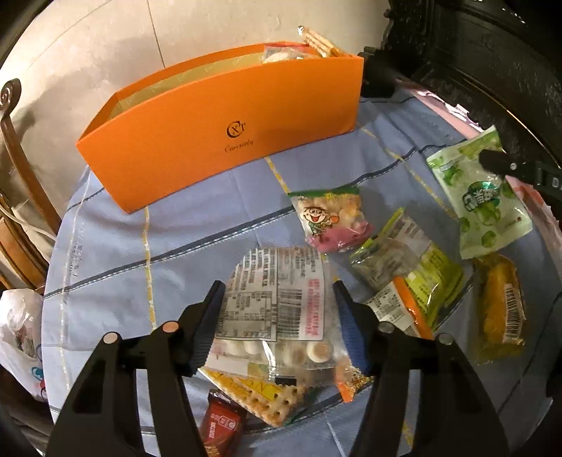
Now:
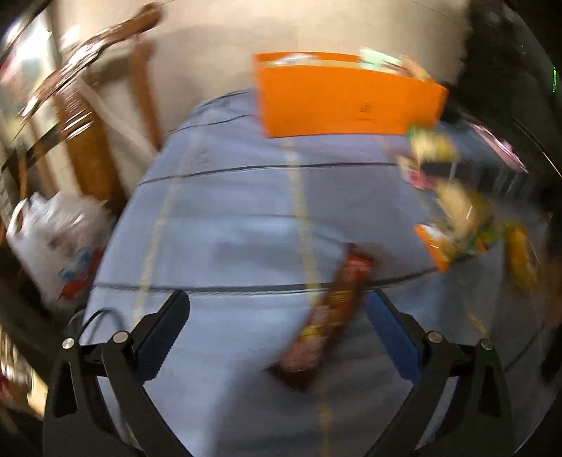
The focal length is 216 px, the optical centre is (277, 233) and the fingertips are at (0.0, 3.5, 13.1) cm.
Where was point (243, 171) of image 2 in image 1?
[104, 278]
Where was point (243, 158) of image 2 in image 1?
[106, 256]
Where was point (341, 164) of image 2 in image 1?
[205, 240]
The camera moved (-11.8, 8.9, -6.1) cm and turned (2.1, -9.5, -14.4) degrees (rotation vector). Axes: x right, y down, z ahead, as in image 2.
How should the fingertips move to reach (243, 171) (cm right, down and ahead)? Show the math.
Match in image 1: (104, 278)
Lens distortion: too large to triangulate
Depth by eye ≈ 26.2 cm
Right of the camera ≈ -4.3 cm
Down from the camera ≈ -7.8 cm
From the fingertips = (right, down, depth) - fingertips = (-4.3, -7.8, 26.2) - (0.0, 3.5, 13.1) = (-4.3, -11.3, 13.1) cm
Between the fingers? no
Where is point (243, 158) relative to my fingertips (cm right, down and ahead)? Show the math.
Match in image 1: (106, 256)
Lens distortion: too large to triangulate
Depth by eye ≈ 27.8 cm
Right of the camera ≈ -4.5 cm
Down from the camera ≈ -10.1 cm
From the fingertips = (right, down, depth) - fingertips = (-4.5, -10.1, 27.8) - (0.0, 3.5, 13.1) = (-4.5, -13.6, 14.7) cm
Between the fingers? no
